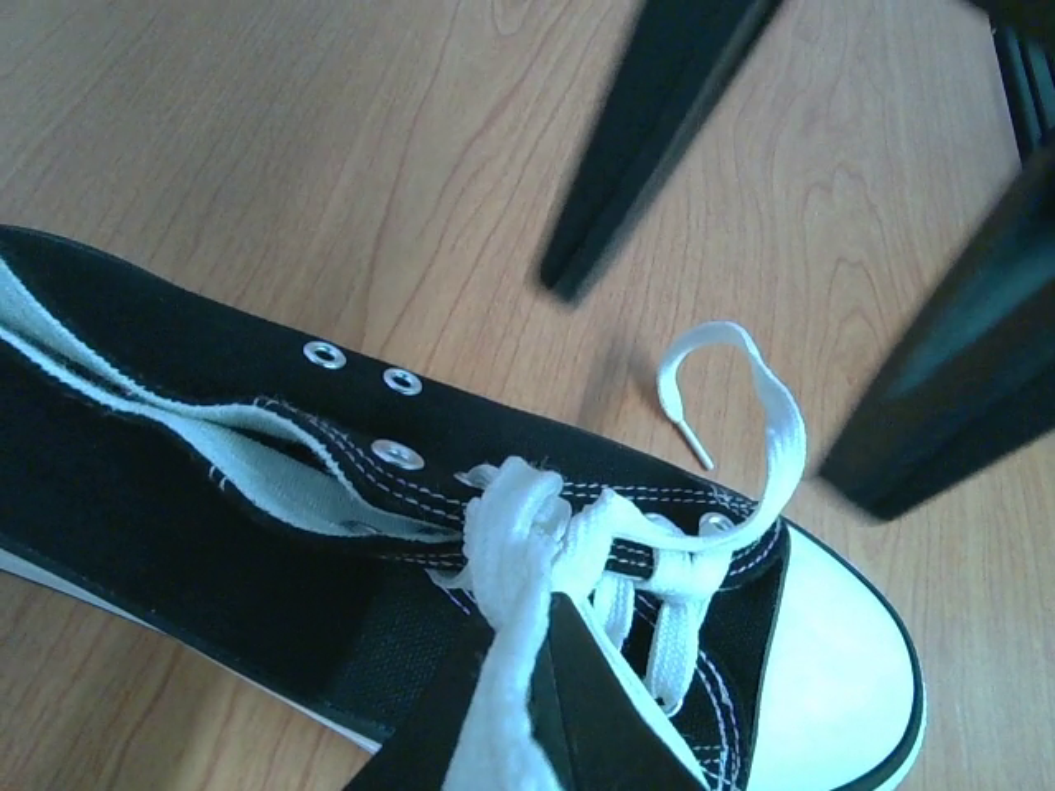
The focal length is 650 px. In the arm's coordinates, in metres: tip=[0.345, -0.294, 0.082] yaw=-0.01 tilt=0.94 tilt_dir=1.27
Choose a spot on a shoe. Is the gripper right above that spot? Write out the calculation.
Shoe: at (305, 510)
Spot straight below the gripper: (418, 661)
Offset right in the picture ~ -0.033 m
Offset up in the picture ~ 0.019 m
Picture right, in the arm's axes = (cos(yaw), sin(yaw)) = (cos(-0.01), sin(-0.01)) = (1.000, -0.010)
Picture up, in the arm's axes = (-sin(yaw), cos(yaw)) = (0.010, 1.000)
Move = offset right * picture right + offset up * picture up = -0.033 * (1.000, -0.010) + 0.019 * (0.010, 1.000) = (-0.033, 0.019) m
New position = tip + move = (0.345, -0.294) + (-0.033, 0.019) = (0.312, -0.275) m
Length of the move = sqrt((-0.033)**2 + 0.019**2) = 0.038 m
Lined up (within 0.02 m)? 0.038 >= 0.02, so no
